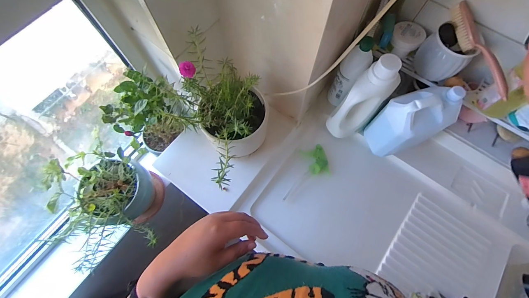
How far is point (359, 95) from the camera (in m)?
0.564
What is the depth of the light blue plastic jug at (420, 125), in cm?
61.6
